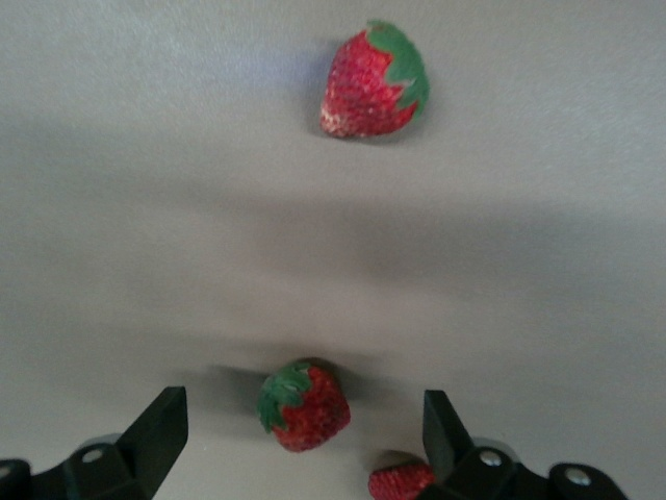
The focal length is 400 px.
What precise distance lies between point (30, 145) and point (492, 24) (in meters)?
0.165

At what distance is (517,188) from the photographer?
14.7 cm

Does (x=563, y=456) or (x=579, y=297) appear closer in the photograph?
(x=579, y=297)

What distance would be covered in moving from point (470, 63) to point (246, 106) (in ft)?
0.256

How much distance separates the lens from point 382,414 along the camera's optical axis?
17.3cm

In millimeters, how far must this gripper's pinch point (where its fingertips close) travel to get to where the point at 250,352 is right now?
30

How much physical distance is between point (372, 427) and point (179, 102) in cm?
15.1

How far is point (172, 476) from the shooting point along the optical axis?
182mm

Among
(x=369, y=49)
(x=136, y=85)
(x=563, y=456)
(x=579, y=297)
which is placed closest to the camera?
(x=369, y=49)

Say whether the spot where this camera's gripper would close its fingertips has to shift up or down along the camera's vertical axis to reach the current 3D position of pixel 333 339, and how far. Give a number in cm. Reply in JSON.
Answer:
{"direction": "up", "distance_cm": 2.4}

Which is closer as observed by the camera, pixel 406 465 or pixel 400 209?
pixel 400 209

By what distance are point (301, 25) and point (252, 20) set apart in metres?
0.016

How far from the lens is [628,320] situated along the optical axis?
161mm

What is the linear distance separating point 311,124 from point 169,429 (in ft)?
0.376

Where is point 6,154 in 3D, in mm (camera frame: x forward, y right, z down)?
(143, -118, -35)

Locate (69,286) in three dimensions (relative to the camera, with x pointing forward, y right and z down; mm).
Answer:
(157, -105, 14)

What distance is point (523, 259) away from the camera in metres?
0.154

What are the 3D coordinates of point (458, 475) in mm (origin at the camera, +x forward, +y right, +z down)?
(98, 30, 55)

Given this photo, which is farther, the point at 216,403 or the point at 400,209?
the point at 216,403

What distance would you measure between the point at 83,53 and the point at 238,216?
0.074 m

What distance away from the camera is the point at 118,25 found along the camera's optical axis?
0.132 metres

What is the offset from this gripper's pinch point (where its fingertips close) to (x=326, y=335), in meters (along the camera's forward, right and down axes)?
(-0.001, 0.007, -0.026)

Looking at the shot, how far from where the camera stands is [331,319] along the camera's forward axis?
0.528 feet

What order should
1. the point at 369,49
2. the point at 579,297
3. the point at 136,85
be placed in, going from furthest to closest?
the point at 579,297, the point at 136,85, the point at 369,49

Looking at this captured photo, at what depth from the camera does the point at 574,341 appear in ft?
0.536

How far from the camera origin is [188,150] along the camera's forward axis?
0.469 ft

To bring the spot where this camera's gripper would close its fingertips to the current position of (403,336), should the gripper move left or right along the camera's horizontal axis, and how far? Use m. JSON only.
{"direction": "right", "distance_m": 0.038}
